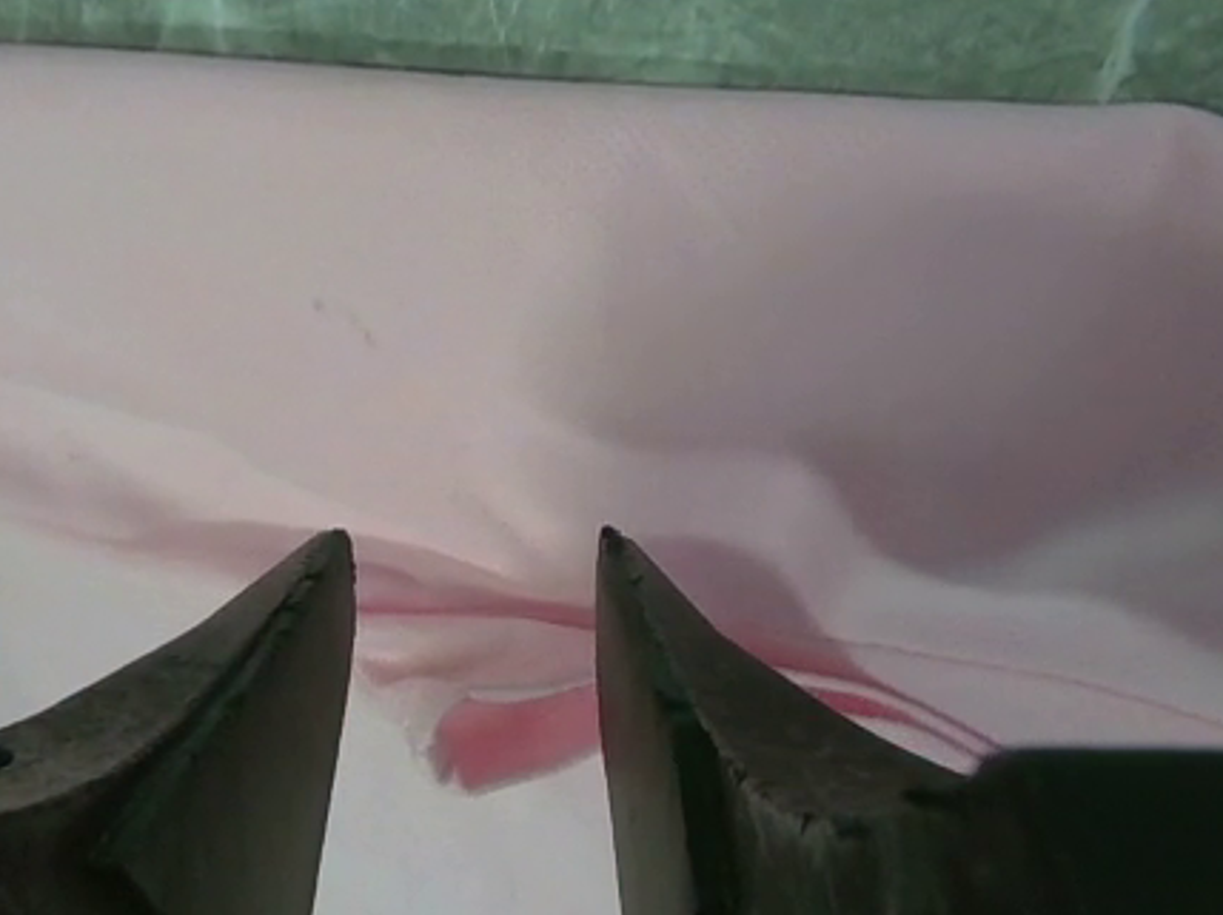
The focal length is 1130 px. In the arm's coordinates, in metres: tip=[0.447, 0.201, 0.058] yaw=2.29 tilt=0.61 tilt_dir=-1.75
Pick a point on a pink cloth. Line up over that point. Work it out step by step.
Pink cloth: at (996, 409)
Where the gripper would land: (581, 439)
Gap right in the picture: about 0.061 m
Gap up in the picture: about 0.015 m
Picture right, in the arm's axes = (cos(yaw), sin(yaw)) = (cos(2.29), sin(2.29)) = (-0.659, 0.752)
Picture up, in the arm's axes = (-sin(yaw), cos(yaw)) = (-0.752, -0.659)
Move = gap right * picture right + gap up * picture up = 0.061 * (-0.659, 0.752) + 0.015 * (-0.752, -0.659) = (-0.051, 0.036) m
New position = tip + move = (0.447, 0.201) + (-0.051, 0.036) = (0.396, 0.237) m
Distance to move = sqrt((-0.051)^2 + 0.036^2) = 0.062 m
Lined up to begin with (within 0.02 m)? 0.062 >= 0.02, so no
